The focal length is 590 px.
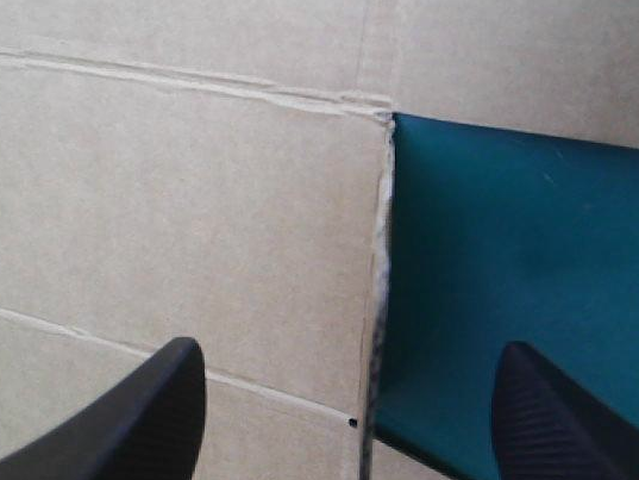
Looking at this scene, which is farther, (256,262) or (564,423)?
(256,262)

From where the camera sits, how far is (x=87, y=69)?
0.19 metres

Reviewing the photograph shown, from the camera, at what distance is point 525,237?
15.2 centimetres

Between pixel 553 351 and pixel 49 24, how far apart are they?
181 millimetres

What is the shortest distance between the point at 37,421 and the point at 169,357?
18.8 centimetres

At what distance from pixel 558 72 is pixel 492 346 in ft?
0.25

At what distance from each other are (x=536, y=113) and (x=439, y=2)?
36mm

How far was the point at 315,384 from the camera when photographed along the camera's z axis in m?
0.20

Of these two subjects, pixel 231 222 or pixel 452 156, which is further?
pixel 231 222

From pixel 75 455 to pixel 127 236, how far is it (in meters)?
0.14

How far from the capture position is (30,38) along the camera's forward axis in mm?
193

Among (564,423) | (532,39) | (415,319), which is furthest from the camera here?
(415,319)

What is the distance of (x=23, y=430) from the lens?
0.27 m

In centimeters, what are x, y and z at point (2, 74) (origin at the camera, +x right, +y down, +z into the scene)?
(-10.6, -5.6, 20.3)

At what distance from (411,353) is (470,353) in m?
0.02

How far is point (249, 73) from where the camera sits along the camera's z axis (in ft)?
0.55

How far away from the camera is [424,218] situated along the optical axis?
16.1 cm

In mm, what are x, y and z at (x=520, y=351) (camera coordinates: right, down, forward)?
(38, 21, 111)

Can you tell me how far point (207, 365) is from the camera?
0.21 metres

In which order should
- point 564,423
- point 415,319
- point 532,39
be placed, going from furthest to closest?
point 415,319, point 532,39, point 564,423

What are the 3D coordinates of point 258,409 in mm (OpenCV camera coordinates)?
(-21, 59, 209)

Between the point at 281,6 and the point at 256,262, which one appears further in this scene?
the point at 256,262

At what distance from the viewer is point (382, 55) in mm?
151
